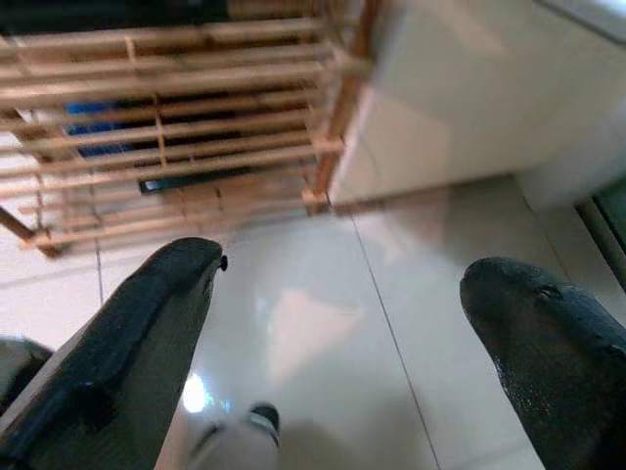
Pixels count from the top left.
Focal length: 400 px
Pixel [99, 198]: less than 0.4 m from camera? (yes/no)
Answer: No
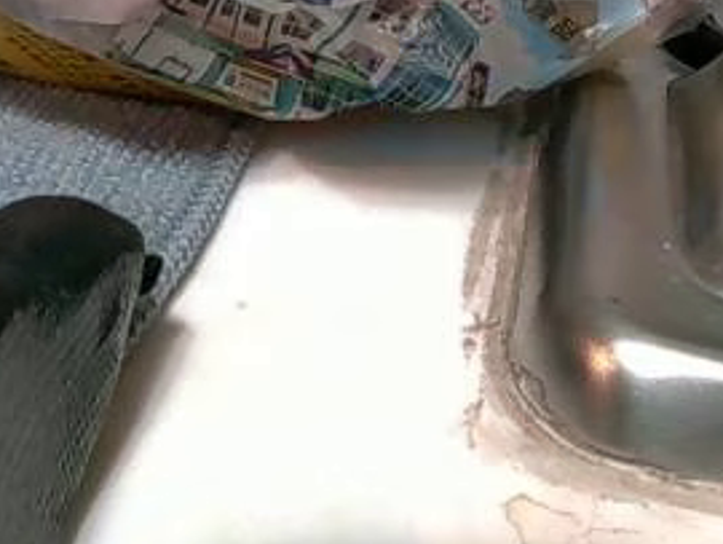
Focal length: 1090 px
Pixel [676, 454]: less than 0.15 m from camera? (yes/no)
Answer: Yes
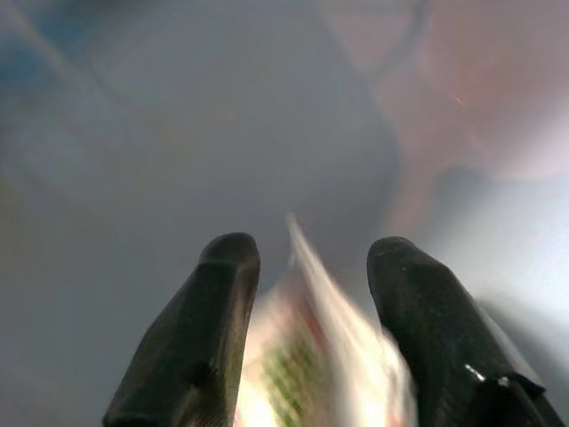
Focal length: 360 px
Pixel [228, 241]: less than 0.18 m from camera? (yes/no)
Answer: Yes
